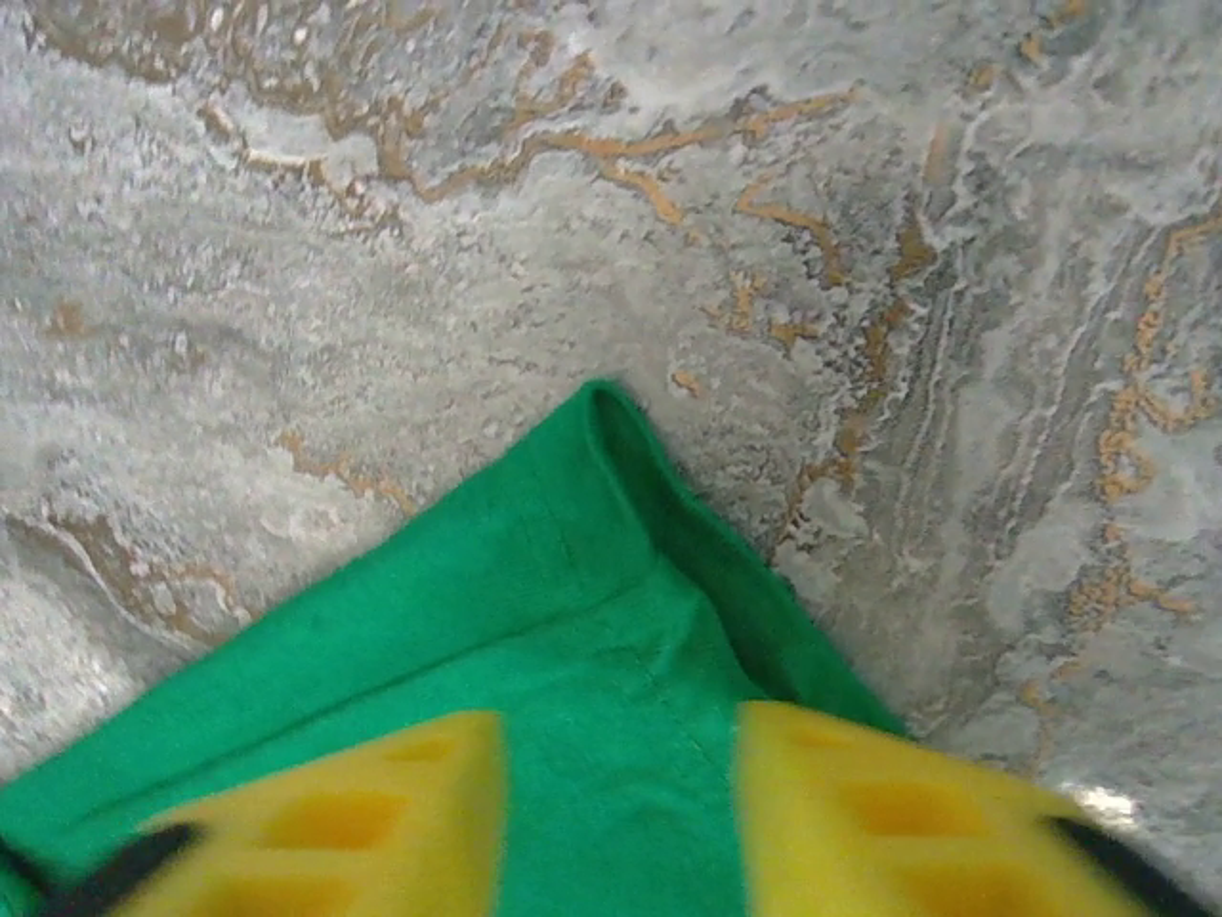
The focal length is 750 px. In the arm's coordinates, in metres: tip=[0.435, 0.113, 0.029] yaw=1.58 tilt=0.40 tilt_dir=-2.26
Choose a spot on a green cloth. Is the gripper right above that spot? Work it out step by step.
Green cloth: pixel (569, 597)
Spot straight below the gripper: (644, 702)
Gap right in the picture ≈ -0.011 m
Gap up in the picture ≈ 0.014 m
Picture right, in the arm's axes = (cos(yaw), sin(yaw)) = (cos(1.58), sin(1.58)) = (-0.009, 1.000)
Picture up, in the arm's axes = (-sin(yaw), cos(yaw)) = (-1.000, -0.009)
Move = gap right × picture right + gap up × picture up = -0.011 × (-0.009, 1.000) + 0.014 × (-1.000, -0.009) = (-0.014, -0.011) m
New position = tip + move = (0.435, 0.113) + (-0.014, -0.011) = (0.421, 0.102) m
Distance to move = √((-0.014)² + (-0.011)²) = 0.018 m
Lined up (within 0.02 m)? 0.018 < 0.02, so yes
